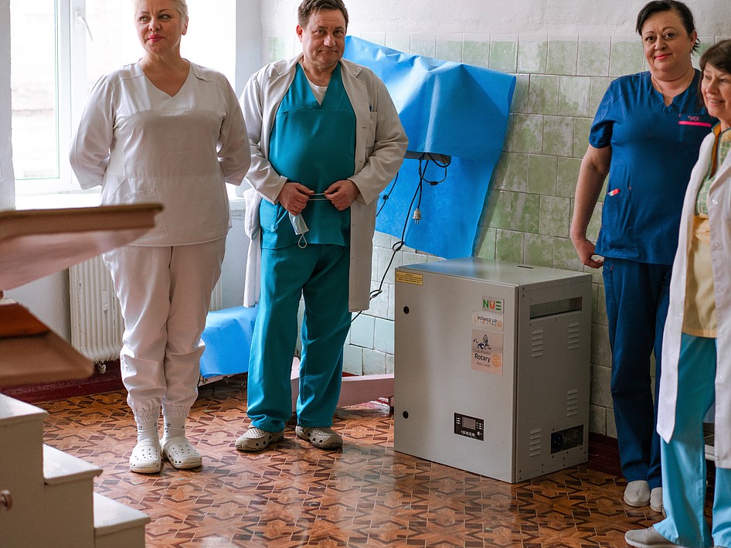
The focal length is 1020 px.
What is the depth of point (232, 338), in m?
4.766
